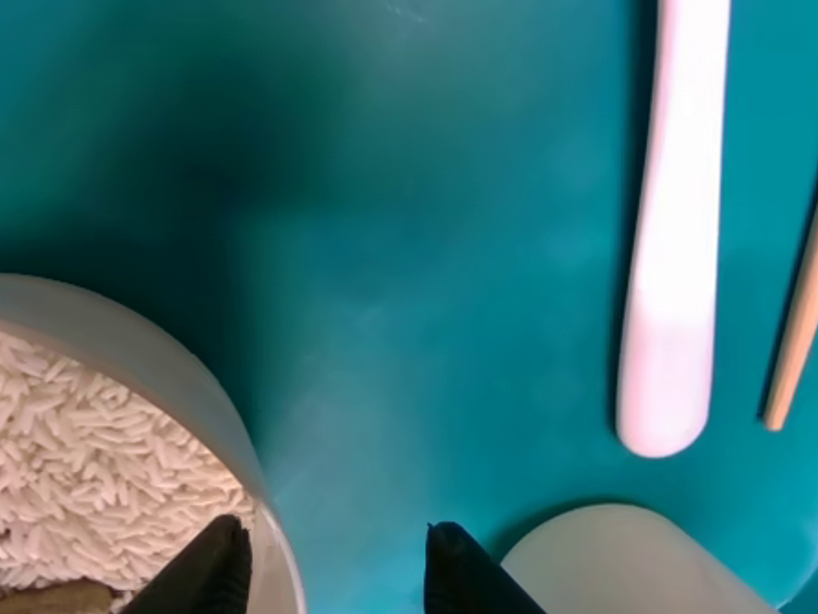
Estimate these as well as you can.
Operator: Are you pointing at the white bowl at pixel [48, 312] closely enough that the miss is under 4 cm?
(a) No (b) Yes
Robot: a
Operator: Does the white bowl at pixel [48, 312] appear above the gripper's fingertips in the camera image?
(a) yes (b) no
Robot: a
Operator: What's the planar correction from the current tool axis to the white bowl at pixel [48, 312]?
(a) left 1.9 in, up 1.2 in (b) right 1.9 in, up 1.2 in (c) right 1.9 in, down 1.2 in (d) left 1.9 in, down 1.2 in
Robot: a
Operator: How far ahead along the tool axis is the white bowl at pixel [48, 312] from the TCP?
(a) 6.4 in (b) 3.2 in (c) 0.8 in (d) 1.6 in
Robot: c
